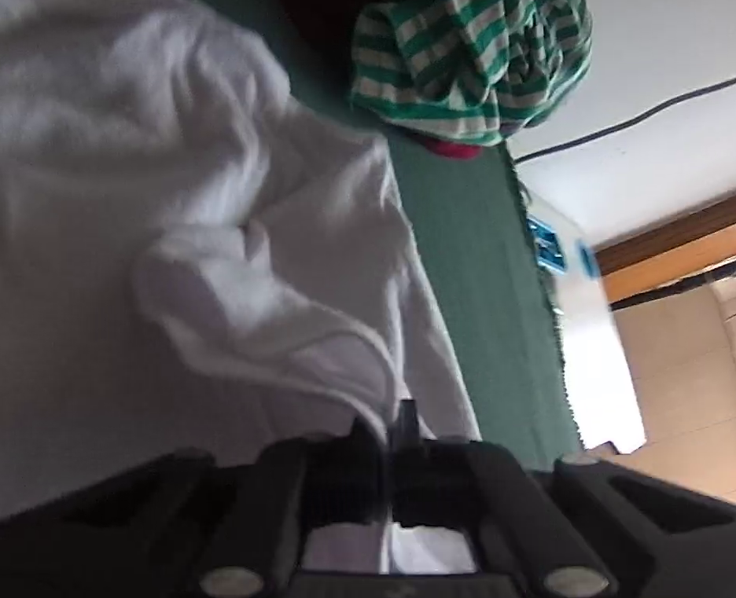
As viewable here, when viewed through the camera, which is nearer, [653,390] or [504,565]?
[504,565]

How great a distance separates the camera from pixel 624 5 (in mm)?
578

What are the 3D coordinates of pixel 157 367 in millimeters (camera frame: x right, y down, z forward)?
(-52, 17, 136)

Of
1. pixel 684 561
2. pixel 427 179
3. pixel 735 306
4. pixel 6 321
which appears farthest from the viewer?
pixel 735 306

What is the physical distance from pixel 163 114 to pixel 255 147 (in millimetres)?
31

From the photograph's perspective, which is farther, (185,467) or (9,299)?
(9,299)

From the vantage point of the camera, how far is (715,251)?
1.27 metres

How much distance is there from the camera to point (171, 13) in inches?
6.62

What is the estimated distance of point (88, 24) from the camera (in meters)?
0.15

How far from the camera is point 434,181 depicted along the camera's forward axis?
34.6cm

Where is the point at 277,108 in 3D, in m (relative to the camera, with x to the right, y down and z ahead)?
(-0.031, -0.064, 0.188)

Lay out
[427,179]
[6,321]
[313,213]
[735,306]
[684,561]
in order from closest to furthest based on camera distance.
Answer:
[684,561] < [6,321] < [313,213] < [427,179] < [735,306]

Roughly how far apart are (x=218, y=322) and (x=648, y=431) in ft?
8.60

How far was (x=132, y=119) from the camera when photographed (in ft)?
0.50

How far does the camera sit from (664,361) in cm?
234.8

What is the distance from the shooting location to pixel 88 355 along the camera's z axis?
12.4cm

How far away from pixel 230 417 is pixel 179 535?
0.219 feet

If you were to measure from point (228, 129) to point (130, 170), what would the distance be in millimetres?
42

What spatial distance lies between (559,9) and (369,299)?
0.35 m

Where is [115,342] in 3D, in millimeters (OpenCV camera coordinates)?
(-61, 11, 130)

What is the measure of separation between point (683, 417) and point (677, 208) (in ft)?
4.87

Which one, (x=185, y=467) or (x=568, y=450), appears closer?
(x=185, y=467)

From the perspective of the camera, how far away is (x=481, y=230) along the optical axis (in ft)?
1.24
